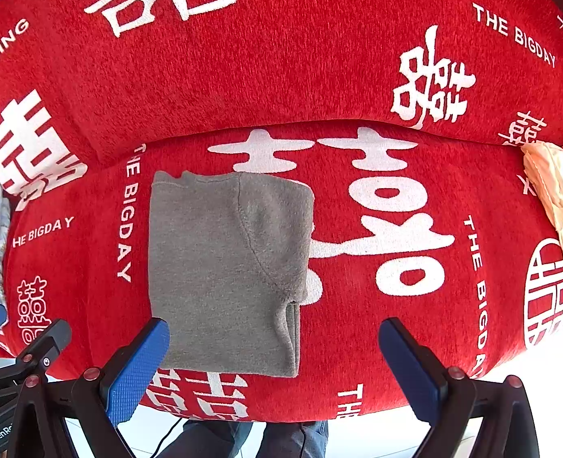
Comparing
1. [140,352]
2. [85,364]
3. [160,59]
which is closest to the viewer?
[140,352]

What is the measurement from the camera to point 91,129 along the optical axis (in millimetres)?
353

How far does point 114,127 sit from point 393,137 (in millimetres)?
517

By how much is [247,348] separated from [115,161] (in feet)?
1.54

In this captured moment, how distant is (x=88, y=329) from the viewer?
356mm

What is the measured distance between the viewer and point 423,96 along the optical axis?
1.078 feet

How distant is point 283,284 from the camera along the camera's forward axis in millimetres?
294

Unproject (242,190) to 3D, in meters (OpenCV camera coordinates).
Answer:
(-0.054, -0.054, 0.343)

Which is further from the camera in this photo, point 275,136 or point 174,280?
point 275,136

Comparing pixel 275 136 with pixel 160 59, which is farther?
pixel 275 136

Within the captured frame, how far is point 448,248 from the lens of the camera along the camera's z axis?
34.6cm

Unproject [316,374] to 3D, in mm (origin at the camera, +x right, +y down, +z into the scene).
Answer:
(51, 205, 309)

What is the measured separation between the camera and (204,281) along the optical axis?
30.3 centimetres

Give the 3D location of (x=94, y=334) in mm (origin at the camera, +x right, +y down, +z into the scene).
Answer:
(-358, 195, 347)

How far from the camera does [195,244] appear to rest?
317 mm

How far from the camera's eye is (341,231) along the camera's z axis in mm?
359

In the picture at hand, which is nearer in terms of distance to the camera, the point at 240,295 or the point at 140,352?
the point at 140,352

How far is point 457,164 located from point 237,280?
474 mm

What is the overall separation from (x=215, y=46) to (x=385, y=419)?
124.2 centimetres

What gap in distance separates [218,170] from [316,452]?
1.747 feet

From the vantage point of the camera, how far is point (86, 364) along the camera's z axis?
1.127 ft

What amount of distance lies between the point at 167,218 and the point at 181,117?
0.18 m

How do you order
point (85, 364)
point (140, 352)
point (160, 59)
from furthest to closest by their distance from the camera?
point (85, 364) > point (160, 59) > point (140, 352)
